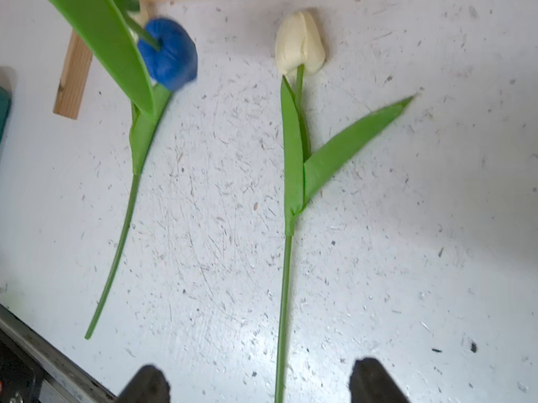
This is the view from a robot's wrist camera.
- A curtain drawn sideways across the camera's view hides the blue tulip @ 173,63 sooner than the cream-headed tulip @ 299,43. Was it drawn from the right or left? Format: JSON
- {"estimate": "left"}
- Keeping the cream-headed tulip @ 299,43 visible while masking the blue tulip @ 173,63, from which side of the image should a card slide in: right or left? Format: JSON
- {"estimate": "left"}
